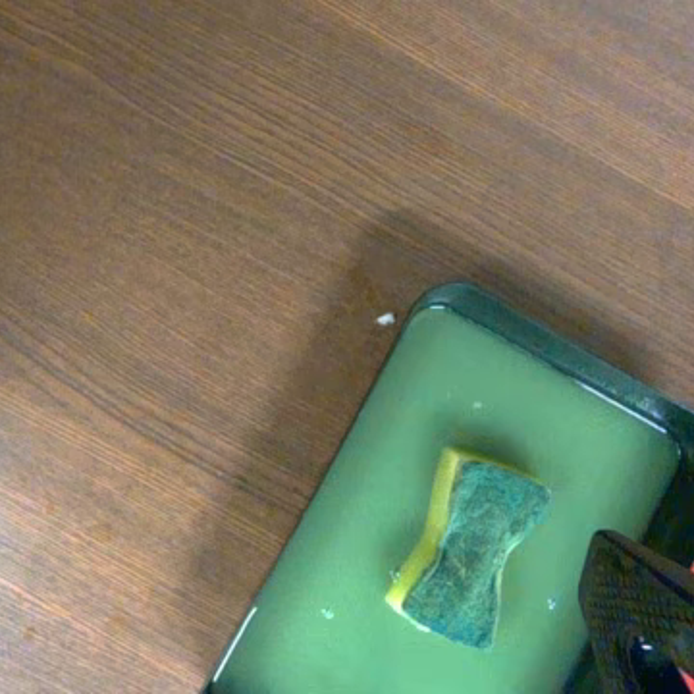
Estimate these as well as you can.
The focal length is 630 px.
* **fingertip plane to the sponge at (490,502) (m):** 0.19
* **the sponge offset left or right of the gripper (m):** 0.11 right
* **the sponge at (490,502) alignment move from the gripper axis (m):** 0.11 right / 0.14 down
